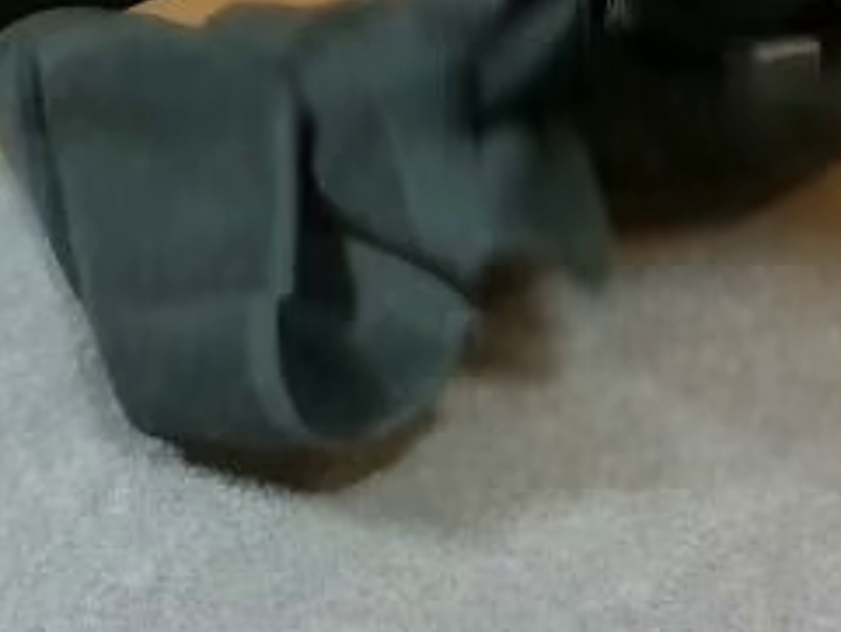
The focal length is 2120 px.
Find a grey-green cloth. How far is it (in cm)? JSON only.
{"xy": [280, 197], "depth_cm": 66.2}
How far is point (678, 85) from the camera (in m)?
0.659
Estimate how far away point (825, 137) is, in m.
0.736
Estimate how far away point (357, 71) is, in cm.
71.8
